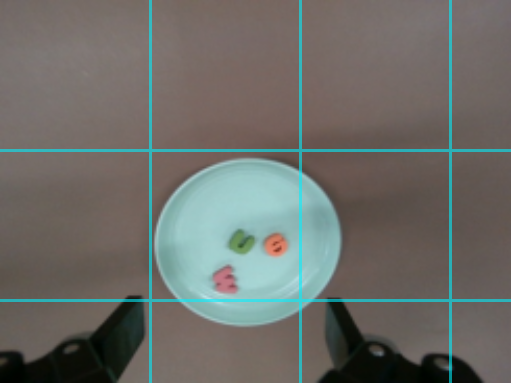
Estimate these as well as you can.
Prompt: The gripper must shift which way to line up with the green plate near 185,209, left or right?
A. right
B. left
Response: B

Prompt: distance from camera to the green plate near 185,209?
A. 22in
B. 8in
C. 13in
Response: C

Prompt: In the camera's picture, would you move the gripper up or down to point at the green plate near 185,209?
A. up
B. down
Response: A

